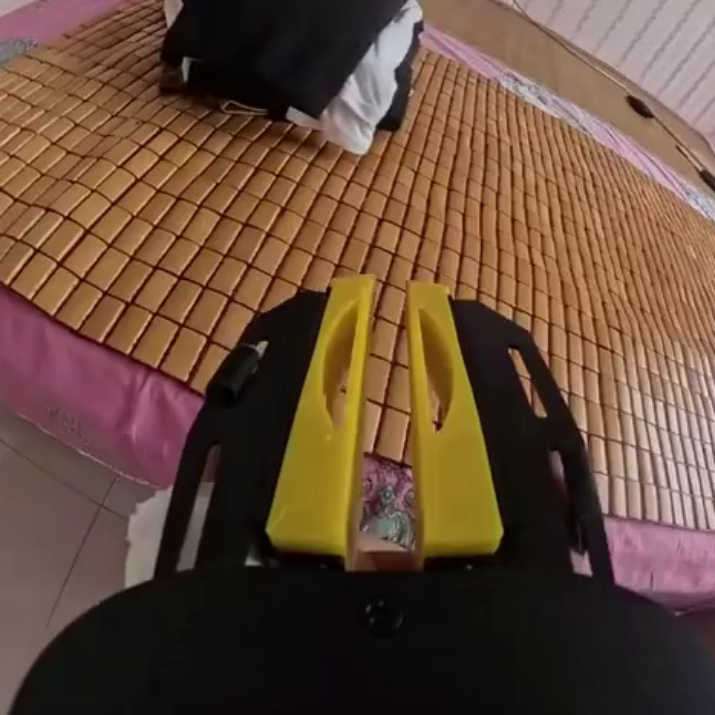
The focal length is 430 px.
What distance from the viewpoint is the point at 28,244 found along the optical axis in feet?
1.178

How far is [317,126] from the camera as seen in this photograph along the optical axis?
1.701 ft

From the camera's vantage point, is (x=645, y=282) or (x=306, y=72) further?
(x=645, y=282)

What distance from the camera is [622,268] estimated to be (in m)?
0.703

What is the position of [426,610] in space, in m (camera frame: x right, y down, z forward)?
(0.008, 0.034, 0.053)

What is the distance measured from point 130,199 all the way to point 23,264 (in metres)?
0.141

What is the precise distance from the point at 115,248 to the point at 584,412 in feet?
1.896

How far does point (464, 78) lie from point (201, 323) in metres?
0.905

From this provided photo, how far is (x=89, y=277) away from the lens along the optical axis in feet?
1.239

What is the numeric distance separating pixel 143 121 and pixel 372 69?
1.046ft

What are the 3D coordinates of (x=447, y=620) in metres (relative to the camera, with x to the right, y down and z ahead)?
(0.011, 0.036, 0.052)

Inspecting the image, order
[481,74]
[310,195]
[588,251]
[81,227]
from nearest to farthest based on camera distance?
[81,227], [310,195], [588,251], [481,74]

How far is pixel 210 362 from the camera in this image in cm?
38.0

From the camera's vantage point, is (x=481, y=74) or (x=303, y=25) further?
(x=481, y=74)

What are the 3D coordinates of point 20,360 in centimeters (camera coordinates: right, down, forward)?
(-33.3, 1.8, 35.8)

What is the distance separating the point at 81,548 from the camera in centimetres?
75.3

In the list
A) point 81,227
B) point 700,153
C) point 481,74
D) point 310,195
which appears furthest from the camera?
point 700,153

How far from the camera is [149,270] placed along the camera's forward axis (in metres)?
0.403

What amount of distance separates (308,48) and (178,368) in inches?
15.59

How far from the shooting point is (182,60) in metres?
0.480

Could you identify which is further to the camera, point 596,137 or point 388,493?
point 596,137

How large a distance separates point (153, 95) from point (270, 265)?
0.354 metres

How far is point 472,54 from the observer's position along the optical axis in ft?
3.319
